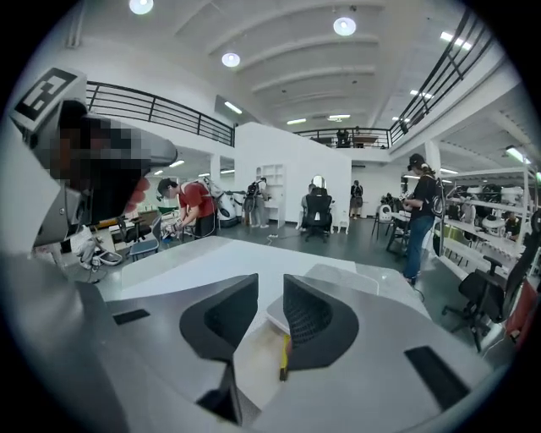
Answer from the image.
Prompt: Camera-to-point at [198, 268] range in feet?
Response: Roughly 1.6 ft from the viewpoint.

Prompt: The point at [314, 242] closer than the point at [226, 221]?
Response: Yes.

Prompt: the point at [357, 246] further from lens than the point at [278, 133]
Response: No.

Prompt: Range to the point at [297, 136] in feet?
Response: Maybe 10.6 ft.

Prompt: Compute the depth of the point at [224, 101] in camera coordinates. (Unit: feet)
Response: That's 14.2 ft.

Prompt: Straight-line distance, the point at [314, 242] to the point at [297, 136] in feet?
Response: I'd say 9.3 ft.

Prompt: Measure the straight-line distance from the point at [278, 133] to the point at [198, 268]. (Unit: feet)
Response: About 12.9 ft, straight-line.

